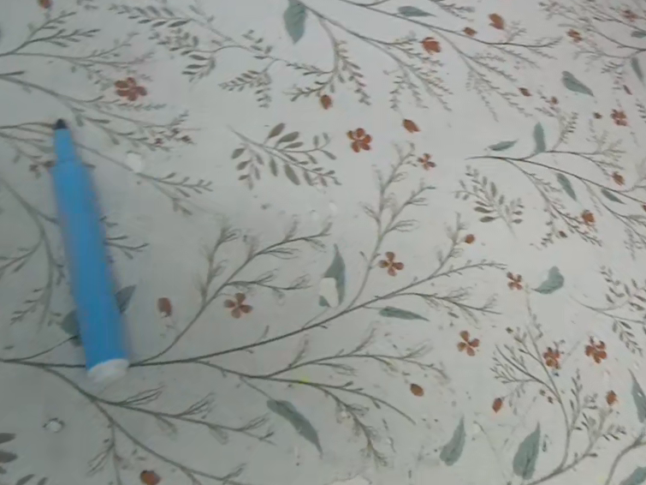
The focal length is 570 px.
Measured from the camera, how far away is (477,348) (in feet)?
1.077

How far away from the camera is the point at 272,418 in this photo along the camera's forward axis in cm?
29.1

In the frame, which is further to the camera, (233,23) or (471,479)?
(233,23)

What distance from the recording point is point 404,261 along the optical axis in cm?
34.0

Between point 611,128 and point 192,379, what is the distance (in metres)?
0.354

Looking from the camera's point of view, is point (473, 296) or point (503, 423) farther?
point (473, 296)

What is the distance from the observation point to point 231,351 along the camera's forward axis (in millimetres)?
301

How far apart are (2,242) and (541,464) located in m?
0.285

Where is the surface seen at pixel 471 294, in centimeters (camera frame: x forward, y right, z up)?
(34.1, 9.0, -3.0)

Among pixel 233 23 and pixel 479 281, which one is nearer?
pixel 479 281

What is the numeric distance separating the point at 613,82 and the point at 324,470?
0.378 meters

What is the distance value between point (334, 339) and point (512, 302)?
0.115 m

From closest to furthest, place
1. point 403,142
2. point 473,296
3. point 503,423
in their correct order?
point 503,423 → point 473,296 → point 403,142

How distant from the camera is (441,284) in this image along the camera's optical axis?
0.339 metres

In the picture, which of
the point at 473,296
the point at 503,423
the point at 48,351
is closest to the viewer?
the point at 48,351

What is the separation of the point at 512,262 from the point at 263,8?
0.728ft

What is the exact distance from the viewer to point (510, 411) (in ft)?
1.038

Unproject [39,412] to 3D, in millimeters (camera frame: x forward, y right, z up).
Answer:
(276, -111, -66)

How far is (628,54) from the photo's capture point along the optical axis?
0.474m

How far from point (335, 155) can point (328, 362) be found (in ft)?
0.389

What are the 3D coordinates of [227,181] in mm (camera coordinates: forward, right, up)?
(335, -48, 31)

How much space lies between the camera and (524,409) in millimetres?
319

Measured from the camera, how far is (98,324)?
0.282m
